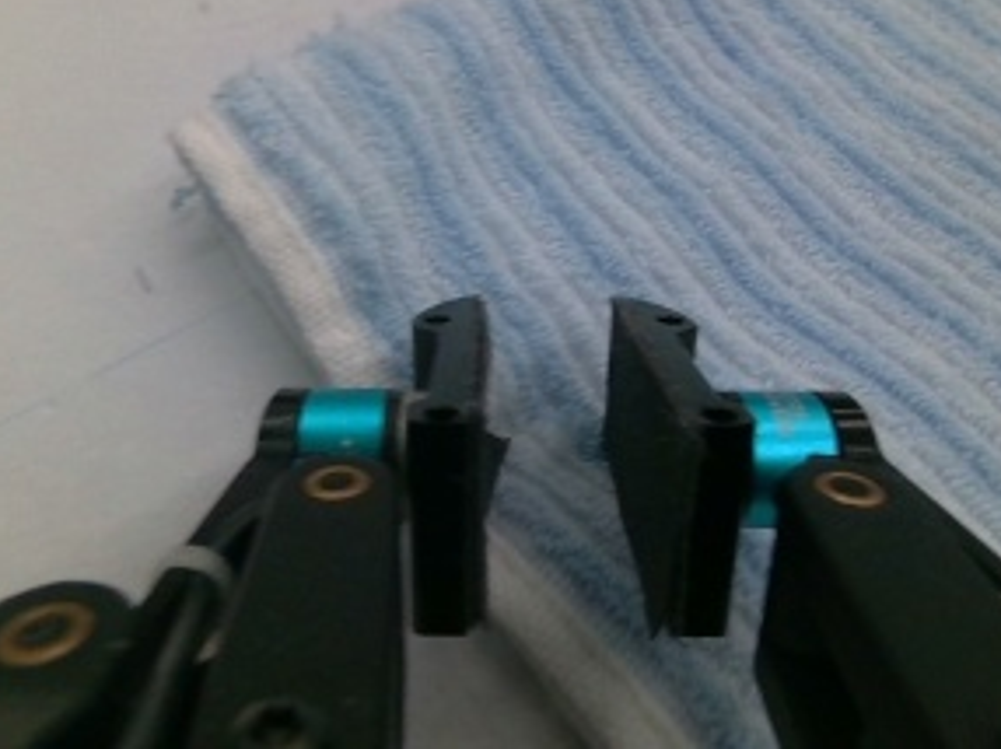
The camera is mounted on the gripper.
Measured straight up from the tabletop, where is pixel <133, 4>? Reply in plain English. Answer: Its height is 0.0 inches.
